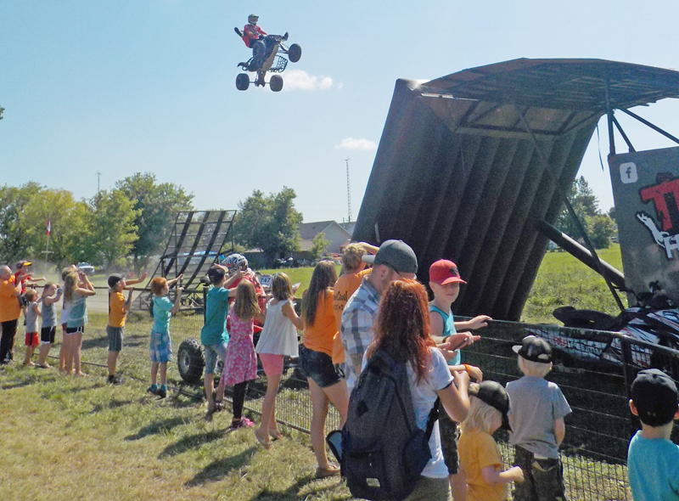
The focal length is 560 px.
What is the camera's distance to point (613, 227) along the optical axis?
70.8m

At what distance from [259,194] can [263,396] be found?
73.7 meters

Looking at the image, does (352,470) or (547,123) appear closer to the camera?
(352,470)

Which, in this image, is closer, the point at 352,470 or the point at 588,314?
the point at 352,470

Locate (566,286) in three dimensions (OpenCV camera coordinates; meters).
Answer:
(9.22, 1.46, 22.73)

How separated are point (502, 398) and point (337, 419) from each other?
373 centimetres

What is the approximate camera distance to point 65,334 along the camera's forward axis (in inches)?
369

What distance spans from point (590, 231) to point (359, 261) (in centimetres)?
7048

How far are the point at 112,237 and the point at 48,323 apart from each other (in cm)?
3749

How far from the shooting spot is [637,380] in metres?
2.69

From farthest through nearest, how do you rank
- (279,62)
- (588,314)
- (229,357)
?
1. (279,62)
2. (588,314)
3. (229,357)

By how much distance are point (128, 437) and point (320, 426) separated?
2625mm

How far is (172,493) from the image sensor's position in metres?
4.80

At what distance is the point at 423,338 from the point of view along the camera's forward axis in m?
2.62

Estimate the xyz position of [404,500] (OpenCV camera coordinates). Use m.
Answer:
(0.31, 1.20, 2.68)

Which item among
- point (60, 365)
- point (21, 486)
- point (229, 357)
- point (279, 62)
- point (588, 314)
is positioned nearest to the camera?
point (21, 486)

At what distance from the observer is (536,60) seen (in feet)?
21.0

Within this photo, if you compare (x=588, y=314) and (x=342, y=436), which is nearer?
(x=342, y=436)

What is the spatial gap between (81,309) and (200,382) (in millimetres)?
2521

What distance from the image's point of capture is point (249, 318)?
6.17 m

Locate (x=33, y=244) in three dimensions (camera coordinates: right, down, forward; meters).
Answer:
(-24.08, -0.50, 44.06)

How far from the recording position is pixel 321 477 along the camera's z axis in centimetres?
491

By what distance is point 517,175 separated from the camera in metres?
9.84
